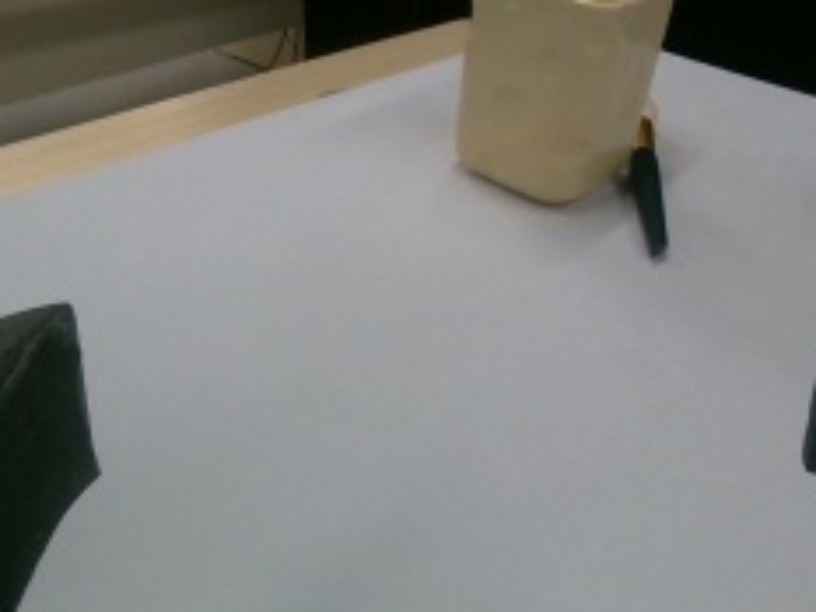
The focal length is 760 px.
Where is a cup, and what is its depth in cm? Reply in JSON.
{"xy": [569, 22], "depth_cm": 34.7}
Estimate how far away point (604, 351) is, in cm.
31.1
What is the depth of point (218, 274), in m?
0.34
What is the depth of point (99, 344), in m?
0.30
